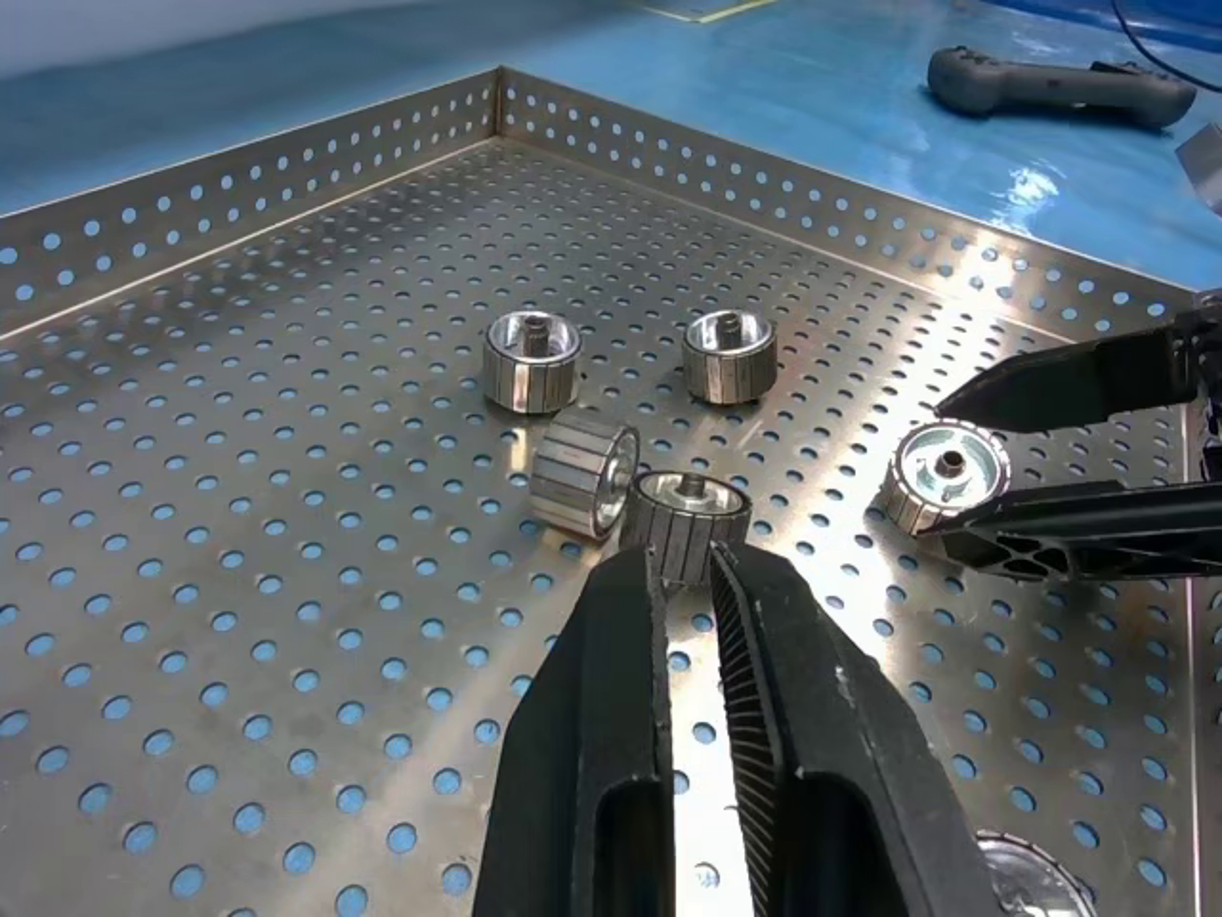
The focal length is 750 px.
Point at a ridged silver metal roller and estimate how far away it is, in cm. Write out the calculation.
Position in the image: (531, 348)
Endpoints: (531, 312), (531, 413)
Size in the image = 413 - 312 = 101 px
Actual size ≈ 3.9 cm
Distance from the camera = focal length * actual size / size in the image = 750 * 3.9 / 101 = 29.0 cm
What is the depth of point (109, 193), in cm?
28.9
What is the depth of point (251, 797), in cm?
17.1
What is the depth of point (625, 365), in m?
0.31
